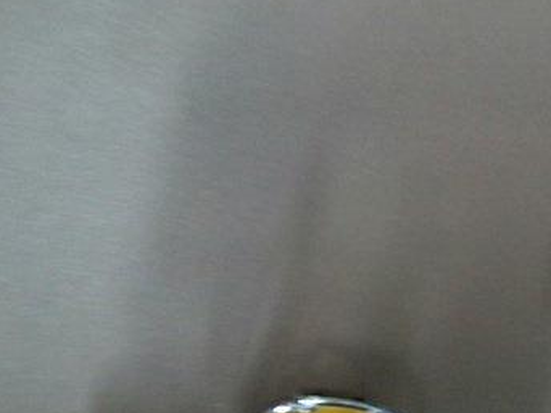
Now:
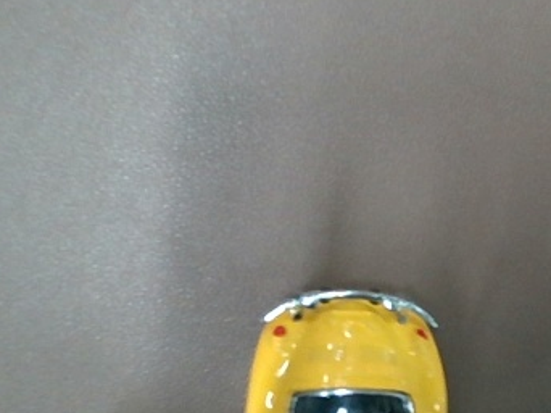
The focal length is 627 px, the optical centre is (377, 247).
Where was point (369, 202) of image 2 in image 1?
[354, 319]
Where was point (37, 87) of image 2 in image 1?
[80, 195]
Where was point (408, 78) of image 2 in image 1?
[399, 219]
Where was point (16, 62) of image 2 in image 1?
[64, 171]
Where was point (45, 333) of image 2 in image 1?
[60, 407]
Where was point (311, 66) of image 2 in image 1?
[319, 201]
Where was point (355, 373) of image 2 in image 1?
out of view
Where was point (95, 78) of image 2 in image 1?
[132, 192]
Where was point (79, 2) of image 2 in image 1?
[126, 126]
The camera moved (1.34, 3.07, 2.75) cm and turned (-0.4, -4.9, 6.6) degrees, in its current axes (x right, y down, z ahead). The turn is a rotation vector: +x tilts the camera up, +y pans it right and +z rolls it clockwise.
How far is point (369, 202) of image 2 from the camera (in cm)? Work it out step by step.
Match in image 1: (354, 319)
Lens distortion: small
With the camera's turn undone = (354, 319) rotated by (0.4, 4.9, -6.6) degrees = (416, 314)
Disparity in y = 314 − 202 = 112 px
Pixels from centre = 314 − 247 = 67 px
Depth = (focal length × move down − pixels from centre × move ahead) / disparity = (627 × 3.07 − 67 × 2.75) / 112 = (1924.89 − 184.25) / 112 = 1740.64 / 112 = 15.5 cm
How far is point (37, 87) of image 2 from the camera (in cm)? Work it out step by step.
Match in image 1: (80, 195)
Lens distortion: small
With the camera's turn undone = (80, 195) rotated by (0.4, 4.9, -6.6) degrees = (139, 223)
Disparity in y = 223 − 87 = 136 px
Pixels from centre = 223 − 247 = -24 px
Depth = (focal length × move down − pixels from centre × move ahead) / disparity = (627 × 3.07 − (-24) × 2.75) / 136 = (1924.89 − (-66)) / 136 = 1990.89 / 136 = 14.6 cm
